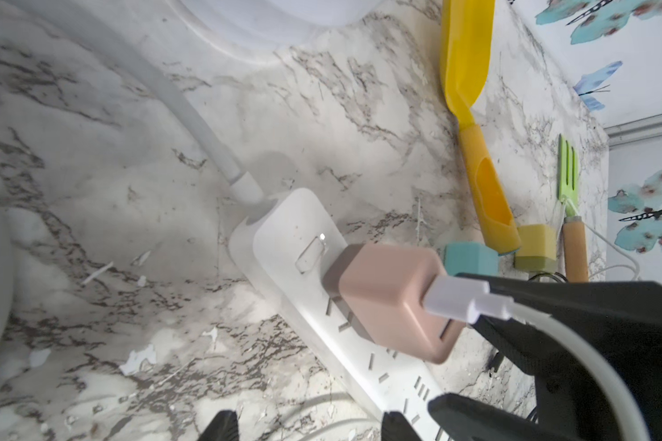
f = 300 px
Q: If you scanned the image starting at its right edge, which would you reach last, the yellow trowel at (472, 50) or the white power strip at (292, 240)?
A: the white power strip
Q: Were the wrist camera rolled upside down about its lens axis, would the yellow trowel at (472, 50) show up to the left or right of the white power strip at (292, 240)?
A: left
Q: If you read the image row by row starting at the bottom edge, which of the white power strip at (292, 240) or the yellow trowel at (472, 50) comes up first?
A: the white power strip
